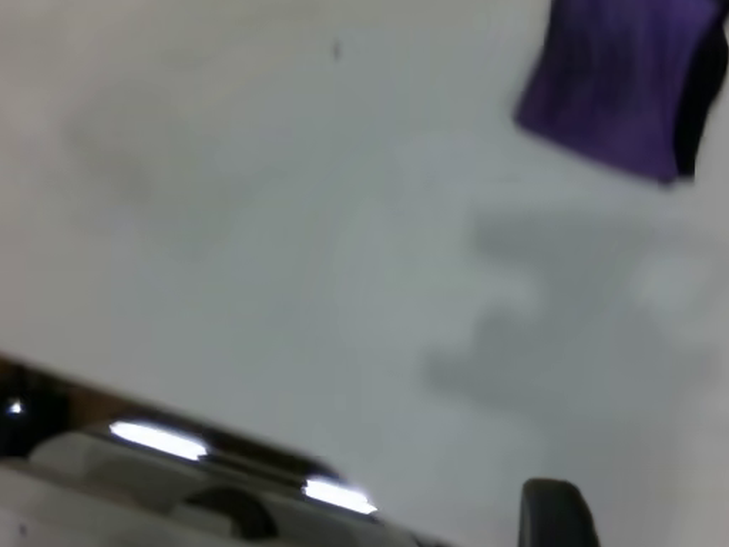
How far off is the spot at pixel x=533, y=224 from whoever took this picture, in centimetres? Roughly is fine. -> Close to 50 centimetres.
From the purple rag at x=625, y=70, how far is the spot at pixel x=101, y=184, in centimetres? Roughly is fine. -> About 31 centimetres, straight-line.
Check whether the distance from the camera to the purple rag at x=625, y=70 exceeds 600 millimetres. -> No.
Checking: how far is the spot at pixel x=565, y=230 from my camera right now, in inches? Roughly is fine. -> 20 inches.
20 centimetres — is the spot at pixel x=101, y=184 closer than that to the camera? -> No.
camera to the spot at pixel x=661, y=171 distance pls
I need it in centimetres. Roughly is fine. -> The camera is 49 centimetres from the spot at pixel x=661, y=171.
